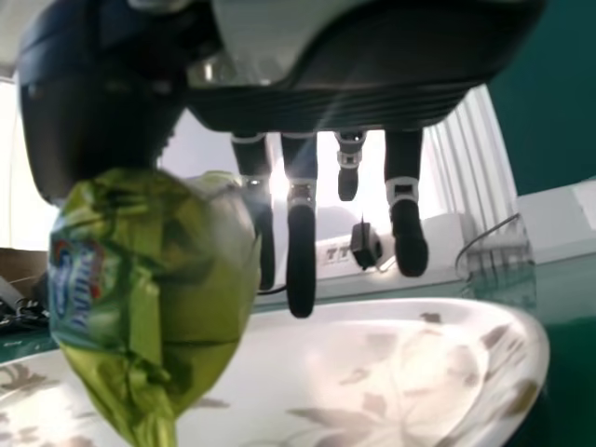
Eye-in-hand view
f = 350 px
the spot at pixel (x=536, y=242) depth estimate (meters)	0.41
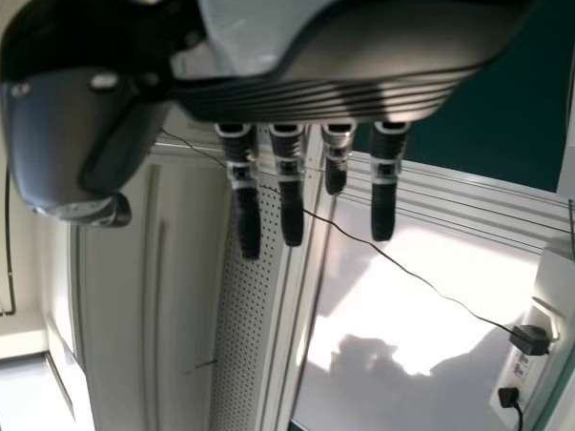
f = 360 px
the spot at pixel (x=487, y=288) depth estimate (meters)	0.59
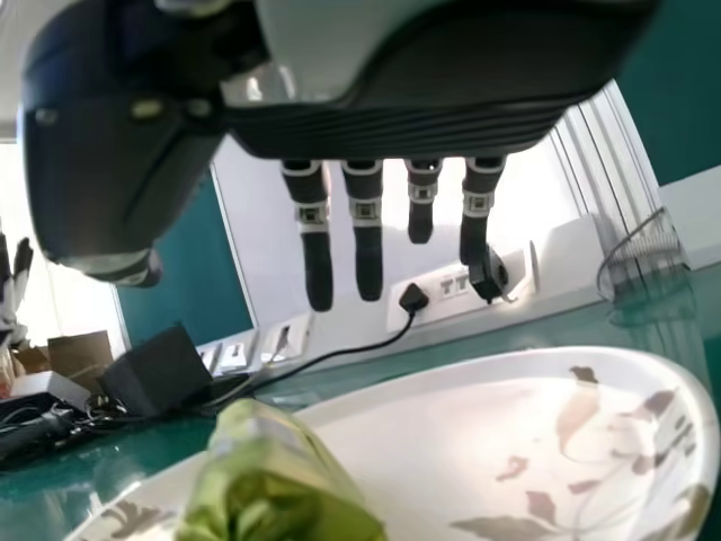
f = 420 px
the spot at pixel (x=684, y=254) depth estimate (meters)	0.40
